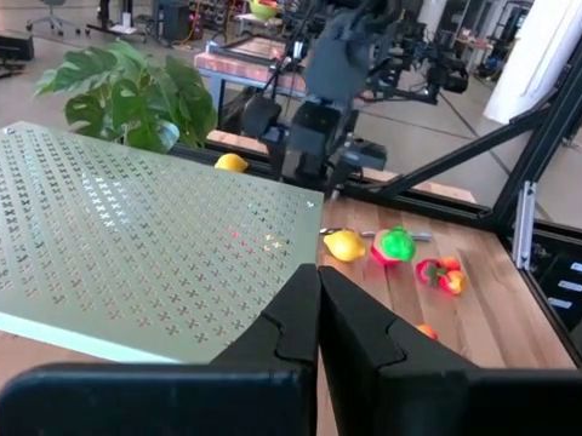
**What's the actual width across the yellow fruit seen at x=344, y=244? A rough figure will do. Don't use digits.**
five centimetres

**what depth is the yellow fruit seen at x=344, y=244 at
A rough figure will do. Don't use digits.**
fifty-five centimetres

